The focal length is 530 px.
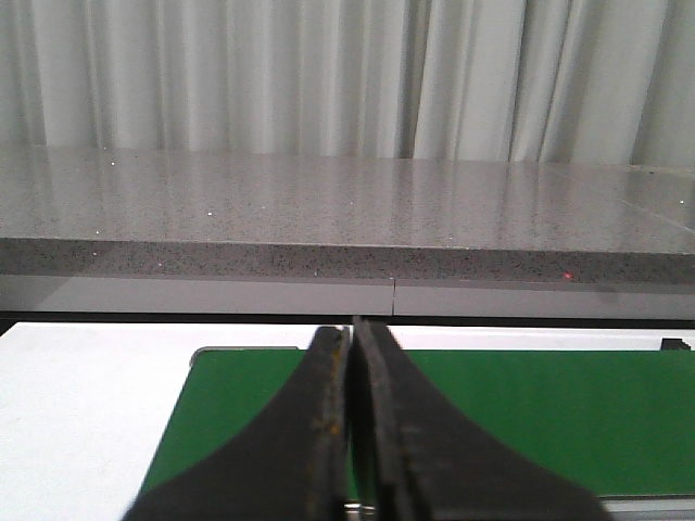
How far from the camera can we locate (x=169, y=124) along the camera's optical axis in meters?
1.055

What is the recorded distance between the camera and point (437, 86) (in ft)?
3.674

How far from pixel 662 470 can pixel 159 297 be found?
490 mm

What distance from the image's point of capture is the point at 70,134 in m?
1.040

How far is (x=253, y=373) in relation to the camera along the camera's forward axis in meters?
0.378

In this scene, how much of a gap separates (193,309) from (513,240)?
37.0 cm

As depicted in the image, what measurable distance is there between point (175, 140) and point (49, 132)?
23.4 centimetres

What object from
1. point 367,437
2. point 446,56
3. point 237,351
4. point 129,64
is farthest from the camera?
point 446,56

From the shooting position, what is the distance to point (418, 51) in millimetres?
1095

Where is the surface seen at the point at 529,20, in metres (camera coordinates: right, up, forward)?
(0.363, 0.434, 1.077)

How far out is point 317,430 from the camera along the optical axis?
75 mm

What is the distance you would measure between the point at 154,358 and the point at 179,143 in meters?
0.646

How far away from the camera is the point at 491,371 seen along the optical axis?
389mm

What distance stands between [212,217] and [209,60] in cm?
49.4

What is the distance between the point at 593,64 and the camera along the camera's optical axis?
111.6 cm

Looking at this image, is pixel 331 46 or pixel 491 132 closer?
pixel 331 46

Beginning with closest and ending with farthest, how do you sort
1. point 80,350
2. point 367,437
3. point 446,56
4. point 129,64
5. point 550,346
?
1. point 367,437
2. point 80,350
3. point 550,346
4. point 129,64
5. point 446,56

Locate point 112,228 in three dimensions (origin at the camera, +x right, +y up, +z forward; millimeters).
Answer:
(-265, 9, 601)

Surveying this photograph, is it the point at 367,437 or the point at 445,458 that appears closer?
the point at 445,458

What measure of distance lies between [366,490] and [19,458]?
0.400m

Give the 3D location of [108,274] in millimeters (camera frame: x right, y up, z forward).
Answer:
(-261, -41, 581)

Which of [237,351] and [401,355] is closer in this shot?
[401,355]

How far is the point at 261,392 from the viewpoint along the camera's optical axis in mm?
357
